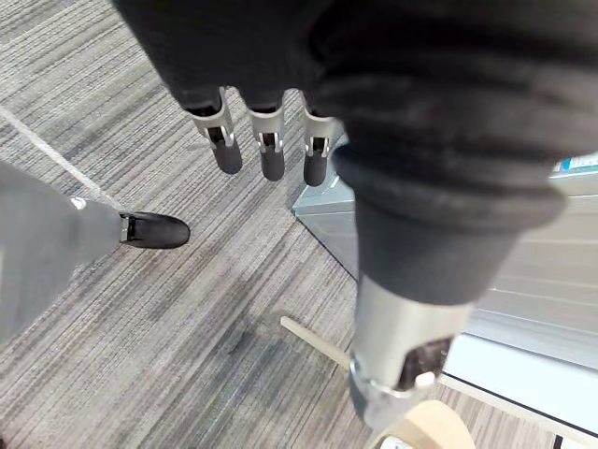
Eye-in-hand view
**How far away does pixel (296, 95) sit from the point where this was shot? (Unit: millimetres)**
748 millimetres.

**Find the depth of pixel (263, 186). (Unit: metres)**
0.693 metres.

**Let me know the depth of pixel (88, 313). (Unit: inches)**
20.0 inches.

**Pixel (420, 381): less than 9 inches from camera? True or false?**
True.

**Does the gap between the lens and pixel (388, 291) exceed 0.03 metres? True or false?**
True.

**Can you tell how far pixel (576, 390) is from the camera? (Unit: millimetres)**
559 millimetres.

